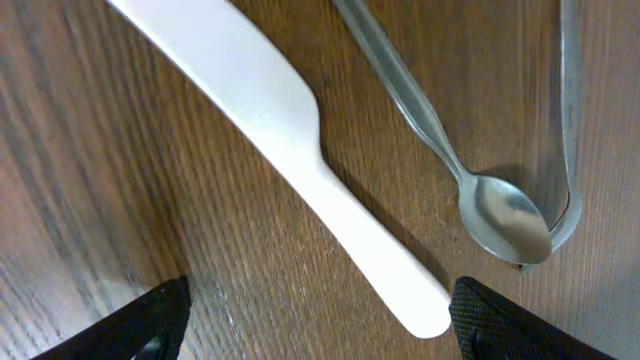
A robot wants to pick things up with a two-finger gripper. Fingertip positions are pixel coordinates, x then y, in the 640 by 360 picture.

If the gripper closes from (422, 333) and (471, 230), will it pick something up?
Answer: No

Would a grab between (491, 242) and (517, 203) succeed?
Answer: No

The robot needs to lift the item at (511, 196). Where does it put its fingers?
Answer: [[478, 267], [531, 176]]

